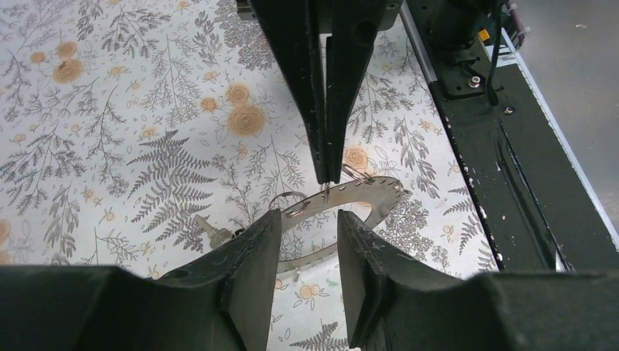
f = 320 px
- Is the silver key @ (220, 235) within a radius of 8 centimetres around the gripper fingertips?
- nope
